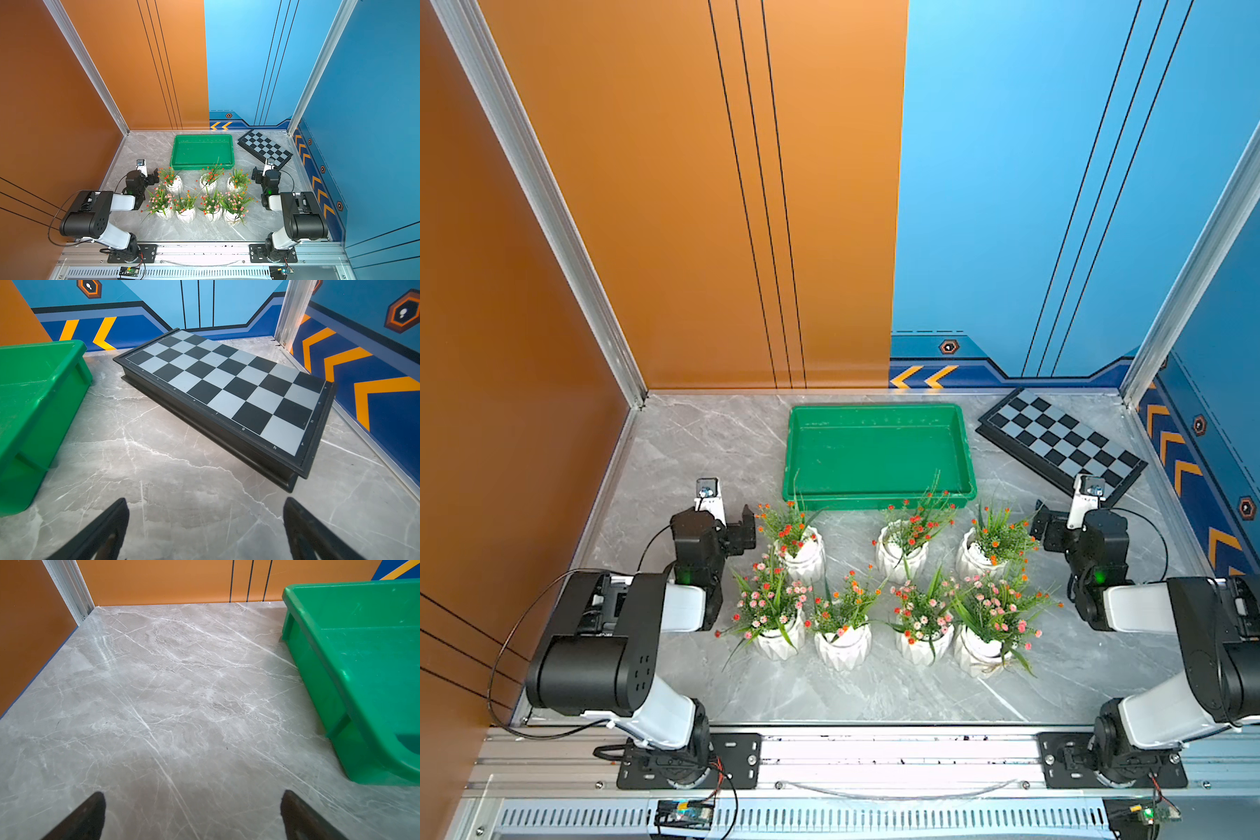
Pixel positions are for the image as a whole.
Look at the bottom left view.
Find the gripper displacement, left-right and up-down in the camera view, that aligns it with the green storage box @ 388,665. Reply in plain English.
Jog 246 mm right and 19 mm up.

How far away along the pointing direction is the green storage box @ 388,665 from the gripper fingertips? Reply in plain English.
159 mm more.

